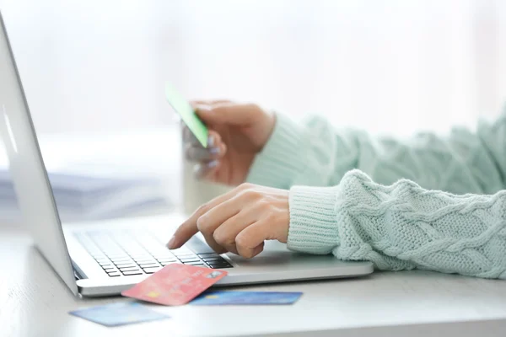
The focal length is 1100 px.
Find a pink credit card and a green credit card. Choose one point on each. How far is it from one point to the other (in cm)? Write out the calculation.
Pink credit card: pixel (174, 284), depth: about 88.4 cm
Green credit card: pixel (187, 115), depth: about 119.5 cm
Offset in the image plane: about 15.2 cm
Depth offset = 119.5 - 88.4 = 31.1 cm
Straight-line distance = sqrt(offset in the image plane^2 + depth offset^2) = sqrt(15.2^2 + 31.1^2) = 34.6 cm
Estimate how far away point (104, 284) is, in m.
0.88
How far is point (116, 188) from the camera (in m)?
1.45
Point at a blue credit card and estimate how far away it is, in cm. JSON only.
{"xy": [246, 297], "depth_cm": 86.3}
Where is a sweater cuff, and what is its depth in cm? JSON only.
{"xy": [279, 156], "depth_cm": 131.5}
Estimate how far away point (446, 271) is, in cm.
94.2
